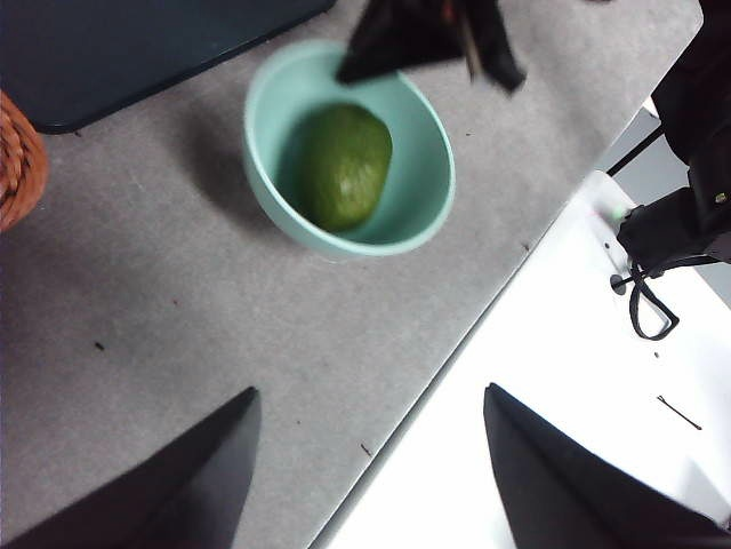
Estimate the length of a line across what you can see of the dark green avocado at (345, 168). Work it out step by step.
True size ≈ 5.1 cm
Edge pixels: (300, 158), (385, 178)
Size in the image = √((385 − 300)² + (178 − 158)²) = 87 px
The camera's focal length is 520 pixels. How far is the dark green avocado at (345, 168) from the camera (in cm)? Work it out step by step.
Depth = focal length × true size ÷ size in the image = 520 × 5.1 ÷ 87 = 30.5 cm
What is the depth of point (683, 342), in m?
0.493
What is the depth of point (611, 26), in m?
0.618
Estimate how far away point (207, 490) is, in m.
0.091
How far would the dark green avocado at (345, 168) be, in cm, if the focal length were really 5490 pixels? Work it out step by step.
Depth = focal length × true size ÷ size in the image = 5490 × 5.1 ÷ 87 = 321.8 cm
